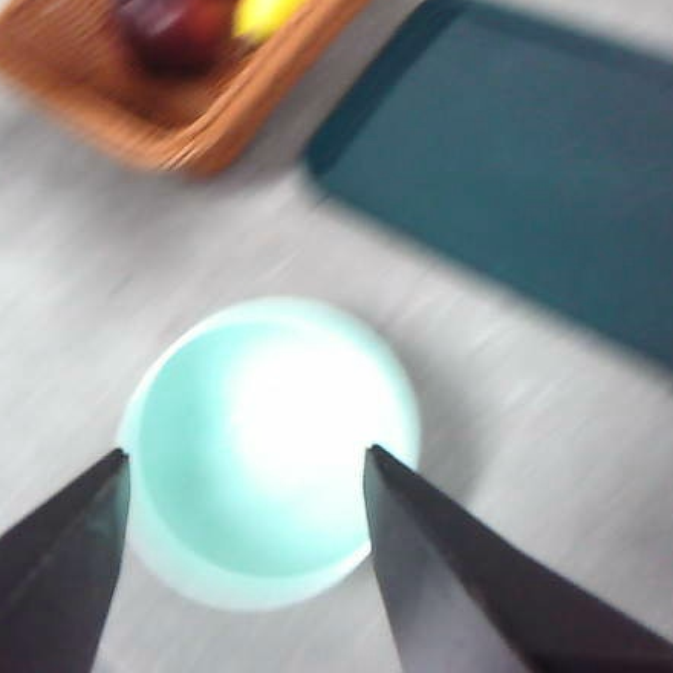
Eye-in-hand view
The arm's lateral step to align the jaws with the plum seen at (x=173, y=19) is 4.0 centimetres left.
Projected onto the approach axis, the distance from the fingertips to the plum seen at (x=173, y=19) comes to 32.6 centimetres.
